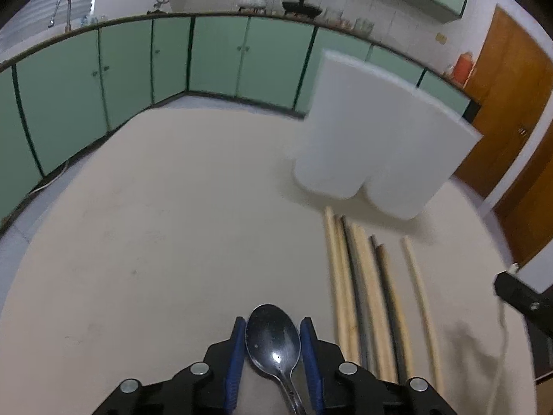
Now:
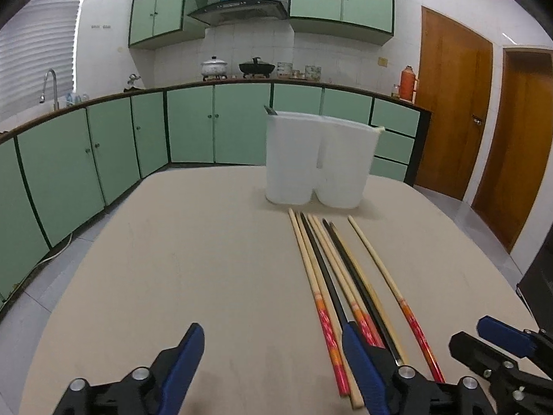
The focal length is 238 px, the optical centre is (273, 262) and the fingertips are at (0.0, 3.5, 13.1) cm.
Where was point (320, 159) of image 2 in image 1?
[388, 146]
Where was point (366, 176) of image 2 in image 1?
[441, 185]
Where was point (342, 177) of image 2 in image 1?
[411, 179]
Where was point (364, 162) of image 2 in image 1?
[447, 167]
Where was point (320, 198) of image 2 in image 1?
[368, 196]
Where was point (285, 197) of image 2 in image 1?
[322, 183]
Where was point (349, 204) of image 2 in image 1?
[405, 215]
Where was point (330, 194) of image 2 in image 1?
[385, 195]
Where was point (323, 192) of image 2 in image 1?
[376, 188]
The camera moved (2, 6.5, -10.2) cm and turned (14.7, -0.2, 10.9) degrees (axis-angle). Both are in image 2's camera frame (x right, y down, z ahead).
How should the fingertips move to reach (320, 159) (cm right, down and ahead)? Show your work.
Same point in image 1: (388, 146)
Lens distortion: too large to triangulate
Depth by eye ≈ 28.4 cm
Right of the camera ≈ 6.1 cm
Down from the camera ≈ -13.3 cm
From the fingertips = (right, down, depth) - fingertips = (6.1, -13.3, 28.4) - (0.0, 3.5, 13.1) = (6.1, -16.8, 15.3) cm
Between the fingers? no
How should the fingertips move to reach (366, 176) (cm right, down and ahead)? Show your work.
Same point in image 1: (441, 185)
Lens distortion: too large to triangulate
Depth by eye ≈ 30.0 cm
Right of the camera ≈ 13.1 cm
Down from the camera ≈ -12.0 cm
From the fingertips = (right, down, depth) - fingertips = (13.1, -12.0, 30.0) - (0.0, 3.5, 13.1) = (13.1, -15.5, 16.9) cm
Between the fingers? no
